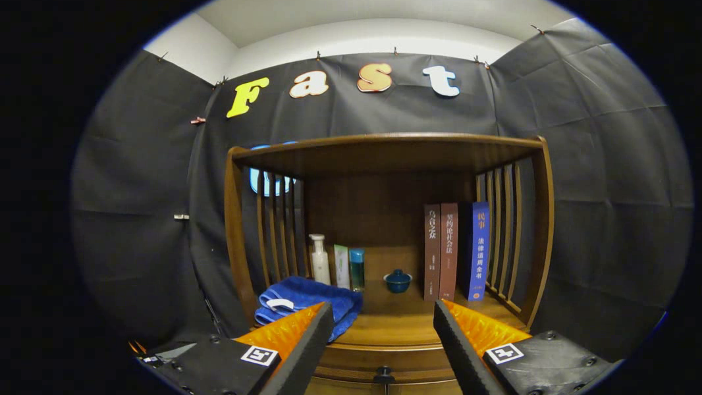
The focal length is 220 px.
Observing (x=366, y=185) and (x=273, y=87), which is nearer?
(x=366, y=185)

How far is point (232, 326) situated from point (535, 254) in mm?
1739

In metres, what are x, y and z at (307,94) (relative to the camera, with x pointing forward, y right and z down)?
(1.192, -0.297, -0.739)

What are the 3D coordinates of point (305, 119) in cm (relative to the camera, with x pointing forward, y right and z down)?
(116.1, -27.4, -51.7)

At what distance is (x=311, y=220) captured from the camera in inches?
27.34

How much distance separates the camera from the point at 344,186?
26.86 inches

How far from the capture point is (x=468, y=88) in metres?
1.048

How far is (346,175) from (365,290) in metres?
0.390

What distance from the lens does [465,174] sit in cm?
59.8

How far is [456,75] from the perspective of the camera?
1.079 metres

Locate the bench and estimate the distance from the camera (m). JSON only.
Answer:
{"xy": [399, 320], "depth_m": 0.363}

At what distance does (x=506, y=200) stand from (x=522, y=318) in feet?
0.972

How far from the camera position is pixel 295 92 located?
120.6 centimetres

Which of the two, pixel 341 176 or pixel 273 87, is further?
pixel 273 87

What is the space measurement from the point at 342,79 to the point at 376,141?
3.774 feet

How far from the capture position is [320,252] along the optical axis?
56.0 centimetres

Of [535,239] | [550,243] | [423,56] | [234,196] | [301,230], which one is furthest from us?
[423,56]

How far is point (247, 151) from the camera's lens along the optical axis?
1.194 ft
